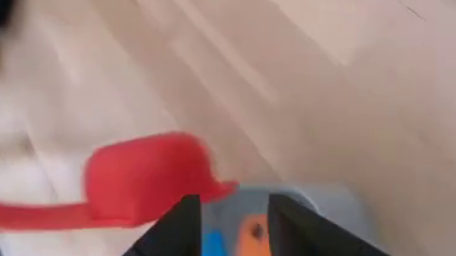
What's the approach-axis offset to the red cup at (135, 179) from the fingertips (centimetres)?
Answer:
6.7 centimetres
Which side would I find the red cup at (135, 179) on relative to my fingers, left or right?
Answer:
Left
